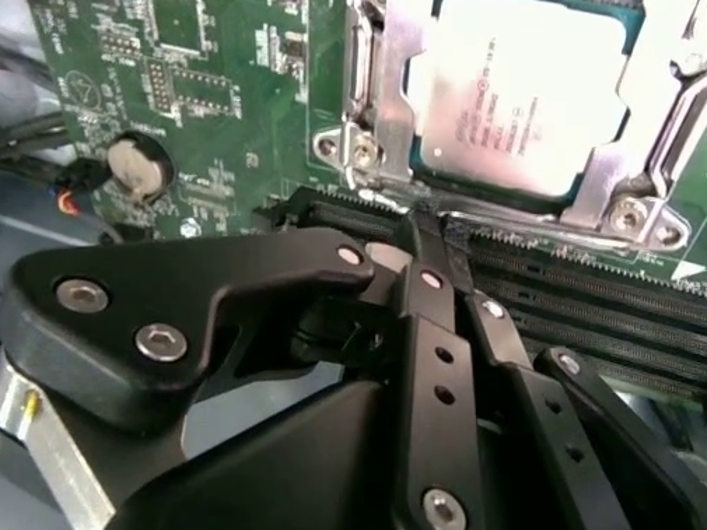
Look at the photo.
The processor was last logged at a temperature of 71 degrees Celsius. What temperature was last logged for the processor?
The processor was last logged at 71 degrees Celsius.
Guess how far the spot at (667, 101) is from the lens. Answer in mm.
around 115 mm
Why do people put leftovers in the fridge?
The cold slows the growth of bacteria, so the food stays safe to eat for longer.
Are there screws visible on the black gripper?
Yes, several silver screws are visible on the black gripper.
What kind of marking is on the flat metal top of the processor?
Small lines of printed text
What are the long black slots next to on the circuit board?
The long black slots are next to the processor in its metal socket frame.
